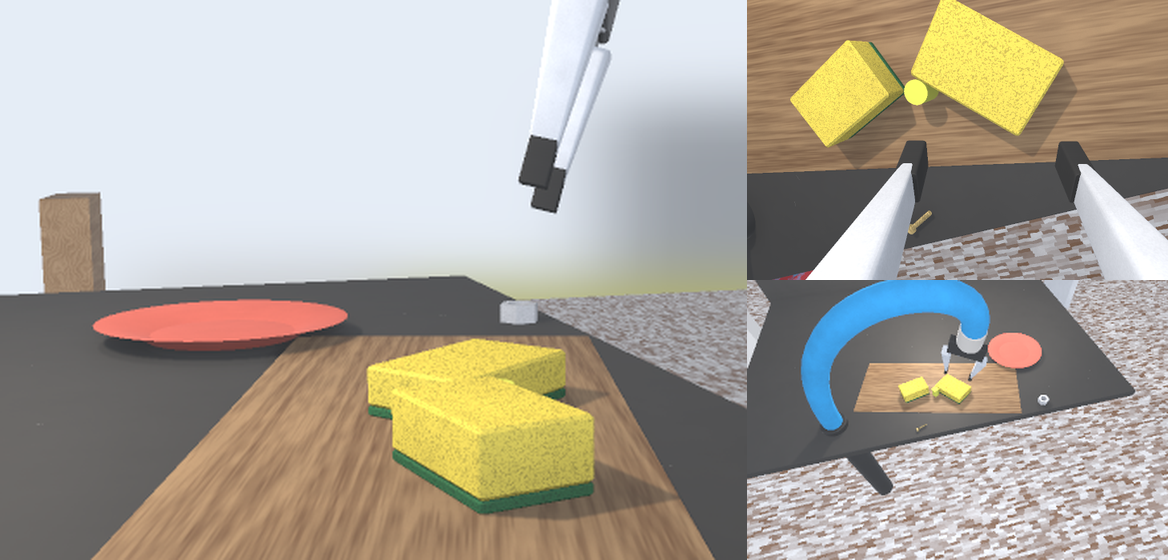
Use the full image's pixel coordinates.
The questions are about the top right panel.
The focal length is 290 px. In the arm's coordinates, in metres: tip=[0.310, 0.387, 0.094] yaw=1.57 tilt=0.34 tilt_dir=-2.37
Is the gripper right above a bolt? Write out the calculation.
Bolt: at (918, 222)
Going straight down, the gripper lands at: (1013, 117)
Gap right in the image ≈ -0.106 m
Gap up in the image ≈ -0.136 m
Image right, in the arm's axes = (cos(yaw), sin(yaw)) = (cos(1.57), sin(1.57)) = (0.001, 1.000)
Image up, in the arm's axes = (-sin(yaw), cos(yaw)) = (-1.000, 0.001)
Move = gap right · image right + gap up · image up = -0.106 · (0.001, 1.000) + (-0.136) · (-1.000, 0.001) = (0.136, -0.106) m
New position = tip + move = (0.310, 0.387) + (0.136, -0.106) = (0.446, 0.281) m
Distance to move = √(0.136² + (-0.106)²) = 0.172 m
Lined up (within 0.02 m)? 0.172 ≥ 0.02, so no
